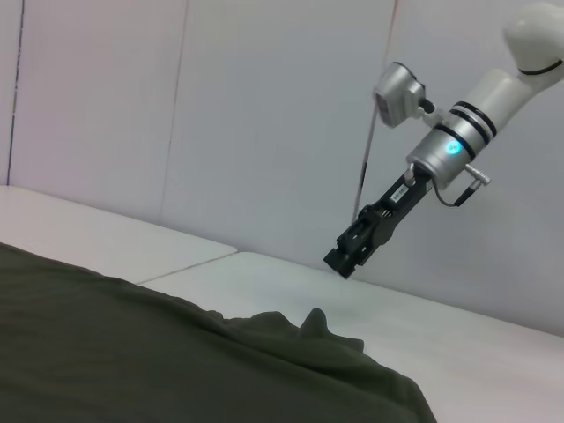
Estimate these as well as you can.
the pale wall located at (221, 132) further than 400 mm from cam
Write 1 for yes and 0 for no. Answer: 1
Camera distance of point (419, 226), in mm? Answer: 841
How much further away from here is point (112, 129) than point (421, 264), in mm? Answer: 198
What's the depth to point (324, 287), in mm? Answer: 816
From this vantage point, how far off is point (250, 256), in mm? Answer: 931
